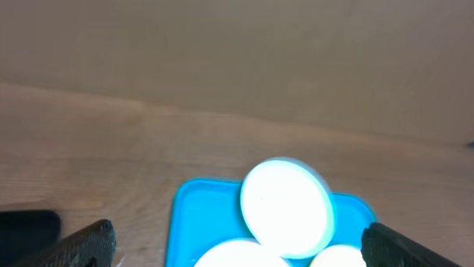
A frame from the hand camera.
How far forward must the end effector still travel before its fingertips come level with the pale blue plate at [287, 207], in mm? 322 millimetres.
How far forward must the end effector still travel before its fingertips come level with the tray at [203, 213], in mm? 278 millimetres.
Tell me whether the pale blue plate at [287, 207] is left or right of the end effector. Right.
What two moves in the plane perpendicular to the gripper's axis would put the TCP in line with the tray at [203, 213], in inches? Left 2.5 inches, down 9.3 inches.
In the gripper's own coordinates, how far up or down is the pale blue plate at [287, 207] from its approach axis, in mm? Down 259 millimetres.
